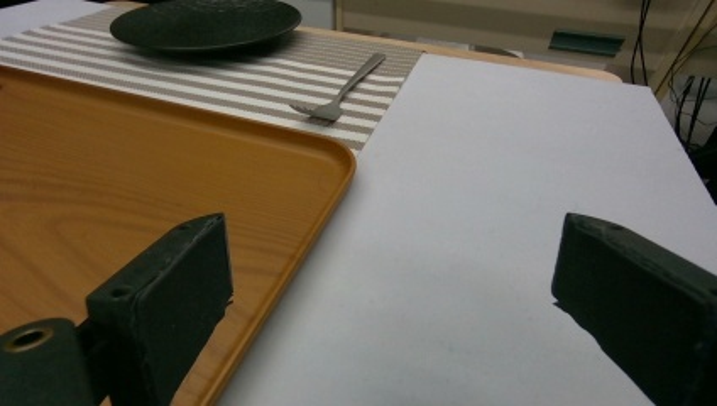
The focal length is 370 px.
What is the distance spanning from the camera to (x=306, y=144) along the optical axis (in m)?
0.256

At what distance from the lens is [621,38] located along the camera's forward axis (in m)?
1.188

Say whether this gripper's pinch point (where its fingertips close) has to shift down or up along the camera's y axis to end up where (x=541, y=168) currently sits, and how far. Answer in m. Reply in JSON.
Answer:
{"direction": "up", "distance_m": 0.030}

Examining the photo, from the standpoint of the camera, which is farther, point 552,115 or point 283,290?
point 552,115

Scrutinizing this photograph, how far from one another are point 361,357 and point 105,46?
0.449 meters

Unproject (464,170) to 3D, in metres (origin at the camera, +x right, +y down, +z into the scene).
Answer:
(0.073, -0.022, 0.252)

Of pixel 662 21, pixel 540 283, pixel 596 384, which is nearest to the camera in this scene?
pixel 596 384

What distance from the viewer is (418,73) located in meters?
0.374

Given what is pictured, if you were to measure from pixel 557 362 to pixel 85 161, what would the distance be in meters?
0.290

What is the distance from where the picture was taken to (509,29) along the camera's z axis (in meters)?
1.294

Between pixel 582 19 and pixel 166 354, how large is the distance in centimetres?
150.3

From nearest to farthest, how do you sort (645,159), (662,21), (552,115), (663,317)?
(663,317)
(645,159)
(552,115)
(662,21)

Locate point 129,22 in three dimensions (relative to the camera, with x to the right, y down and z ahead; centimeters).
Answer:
(-25.9, -20.4, 41.3)

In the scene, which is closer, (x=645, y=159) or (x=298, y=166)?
(x=298, y=166)

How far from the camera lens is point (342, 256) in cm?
19.0

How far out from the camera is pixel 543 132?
293mm

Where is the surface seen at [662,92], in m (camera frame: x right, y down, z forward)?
(1.033, -0.375, 1.239)

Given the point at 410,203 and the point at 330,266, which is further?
the point at 410,203

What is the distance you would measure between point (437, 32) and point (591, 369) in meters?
1.446

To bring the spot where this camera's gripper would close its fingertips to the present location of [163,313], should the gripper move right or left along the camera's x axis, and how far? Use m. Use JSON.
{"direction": "left", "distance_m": 0.043}

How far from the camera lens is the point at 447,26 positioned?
1363mm

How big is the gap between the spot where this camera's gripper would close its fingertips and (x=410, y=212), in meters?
0.107

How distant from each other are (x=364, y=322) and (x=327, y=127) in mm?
170

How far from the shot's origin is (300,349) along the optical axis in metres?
0.151

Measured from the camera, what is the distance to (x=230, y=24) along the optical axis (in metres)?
0.452

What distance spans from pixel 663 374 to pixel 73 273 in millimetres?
216

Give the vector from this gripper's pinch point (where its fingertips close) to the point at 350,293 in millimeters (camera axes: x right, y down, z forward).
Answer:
(-12, 36, 61)
